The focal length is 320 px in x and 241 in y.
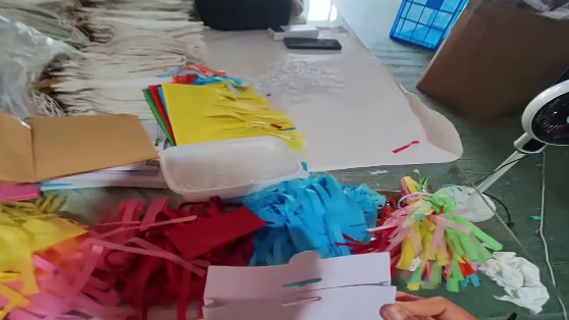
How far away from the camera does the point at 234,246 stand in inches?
15.97

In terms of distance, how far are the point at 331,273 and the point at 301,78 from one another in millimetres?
731

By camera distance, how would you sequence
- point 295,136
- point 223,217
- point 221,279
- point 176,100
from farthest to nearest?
point 295,136
point 176,100
point 223,217
point 221,279

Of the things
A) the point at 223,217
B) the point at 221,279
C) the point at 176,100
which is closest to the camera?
the point at 221,279

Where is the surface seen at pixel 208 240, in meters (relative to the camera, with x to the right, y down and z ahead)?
(-0.096, 0.129, 0.380)

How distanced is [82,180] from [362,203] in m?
0.431

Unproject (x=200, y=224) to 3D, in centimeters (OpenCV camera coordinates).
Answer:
(-10.9, 10.7, 40.1)

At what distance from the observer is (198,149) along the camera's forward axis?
1.652 ft

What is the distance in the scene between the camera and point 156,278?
0.332m

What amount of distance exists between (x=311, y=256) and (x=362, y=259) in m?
0.043

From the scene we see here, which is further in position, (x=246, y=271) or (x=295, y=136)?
(x=295, y=136)

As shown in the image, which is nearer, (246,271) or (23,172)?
(246,271)

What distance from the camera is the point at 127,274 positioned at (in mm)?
335

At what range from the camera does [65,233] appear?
14.24 inches

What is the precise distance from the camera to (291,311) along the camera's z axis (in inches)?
8.61

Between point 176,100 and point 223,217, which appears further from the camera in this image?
point 176,100

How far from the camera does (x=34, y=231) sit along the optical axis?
1.171ft

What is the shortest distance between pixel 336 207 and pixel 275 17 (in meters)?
0.992

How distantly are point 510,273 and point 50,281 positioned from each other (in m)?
0.562

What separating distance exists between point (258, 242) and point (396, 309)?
228 millimetres

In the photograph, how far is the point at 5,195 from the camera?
0.464m

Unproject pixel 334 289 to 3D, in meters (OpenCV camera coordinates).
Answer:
(0.039, 0.129, 0.223)

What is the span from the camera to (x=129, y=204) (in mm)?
460
